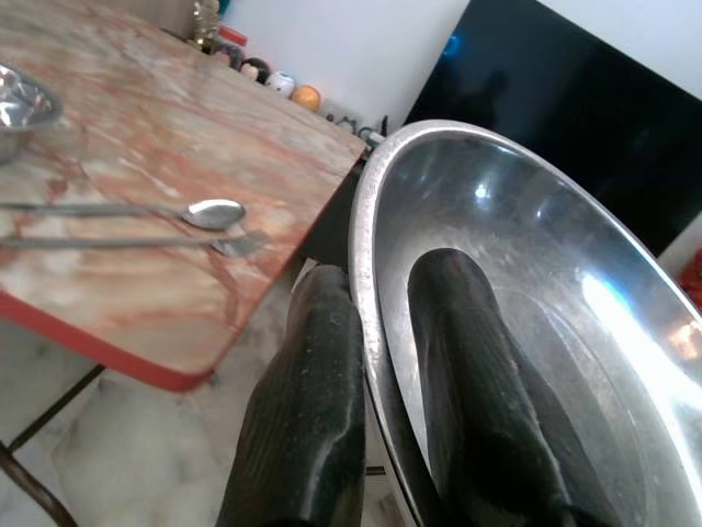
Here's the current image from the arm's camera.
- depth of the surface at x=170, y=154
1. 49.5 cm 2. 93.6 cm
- 1
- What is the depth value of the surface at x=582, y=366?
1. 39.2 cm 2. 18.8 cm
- 2
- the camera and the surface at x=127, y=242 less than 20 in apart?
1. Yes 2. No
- 1
